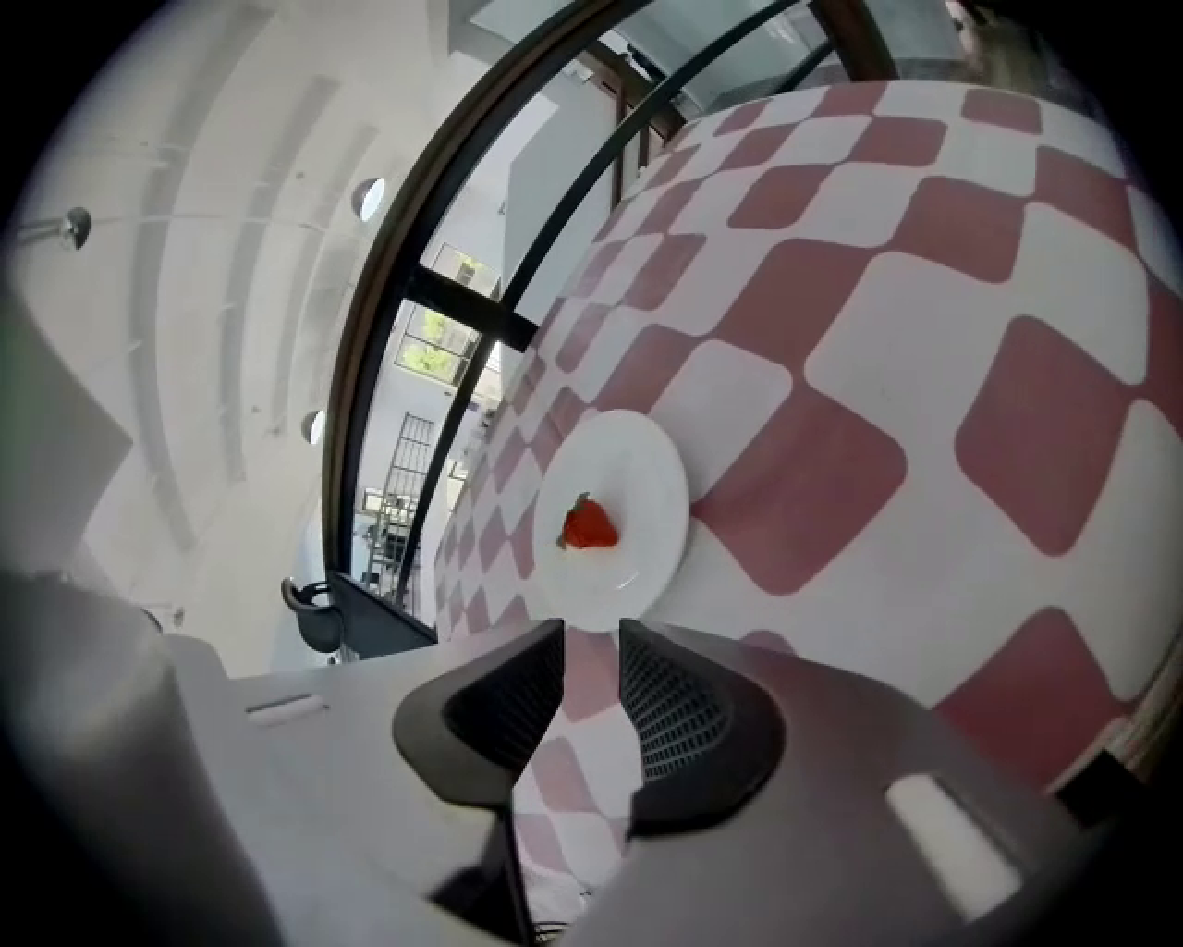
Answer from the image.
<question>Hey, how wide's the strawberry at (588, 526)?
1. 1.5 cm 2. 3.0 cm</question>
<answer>2.</answer>
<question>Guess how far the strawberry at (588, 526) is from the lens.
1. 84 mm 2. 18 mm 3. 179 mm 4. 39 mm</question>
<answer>3.</answer>
